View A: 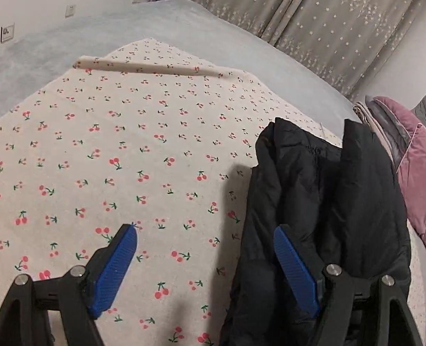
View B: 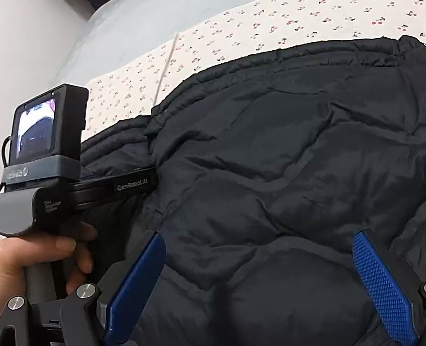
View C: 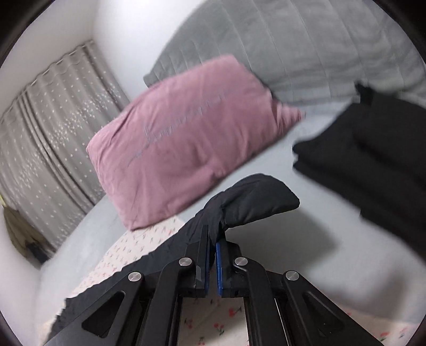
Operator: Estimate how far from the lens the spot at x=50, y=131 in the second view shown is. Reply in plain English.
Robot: 0.181 m from the camera.
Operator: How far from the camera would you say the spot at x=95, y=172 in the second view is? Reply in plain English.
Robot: The spot at x=95, y=172 in the second view sits about 0.304 m away.
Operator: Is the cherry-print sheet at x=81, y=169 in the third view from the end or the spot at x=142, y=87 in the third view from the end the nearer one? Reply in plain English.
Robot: The cherry-print sheet at x=81, y=169 in the third view from the end.
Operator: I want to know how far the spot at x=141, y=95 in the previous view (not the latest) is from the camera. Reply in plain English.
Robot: Looks like 0.428 m.
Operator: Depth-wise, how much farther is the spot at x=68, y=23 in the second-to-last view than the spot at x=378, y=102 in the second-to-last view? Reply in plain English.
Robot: By about 1.659 m.
